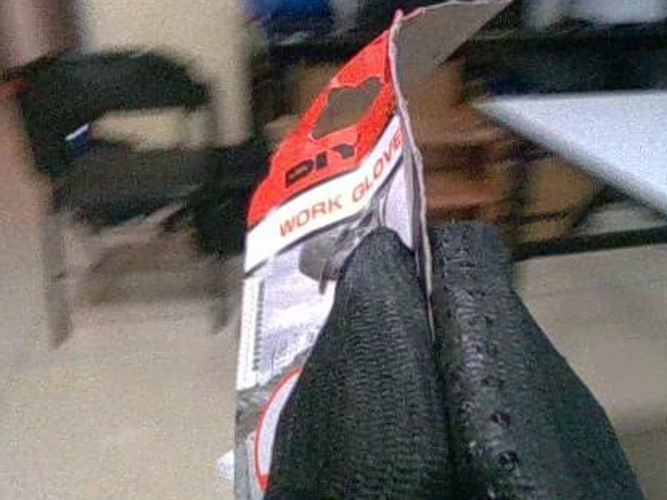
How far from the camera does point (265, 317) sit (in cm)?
14.3

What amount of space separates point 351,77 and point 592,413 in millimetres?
103

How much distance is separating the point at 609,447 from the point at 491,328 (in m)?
0.02

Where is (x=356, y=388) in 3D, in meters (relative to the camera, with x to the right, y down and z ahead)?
(0.002, 0.013, 0.065)

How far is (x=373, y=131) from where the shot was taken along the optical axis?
0.431 ft

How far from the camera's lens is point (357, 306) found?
0.07m

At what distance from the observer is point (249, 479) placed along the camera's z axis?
13.4cm

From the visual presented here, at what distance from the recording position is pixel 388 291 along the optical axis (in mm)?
75

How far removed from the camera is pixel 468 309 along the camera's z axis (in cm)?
7.2

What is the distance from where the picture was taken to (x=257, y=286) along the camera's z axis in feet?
0.49

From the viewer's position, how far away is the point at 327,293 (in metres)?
0.13

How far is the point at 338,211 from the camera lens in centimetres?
13.3

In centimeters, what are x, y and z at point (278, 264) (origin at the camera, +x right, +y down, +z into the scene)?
(-1.2, 0.3, 14.5)

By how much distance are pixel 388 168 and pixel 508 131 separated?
80.7 centimetres

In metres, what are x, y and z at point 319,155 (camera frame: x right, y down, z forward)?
(-0.003, -0.021, 0.147)
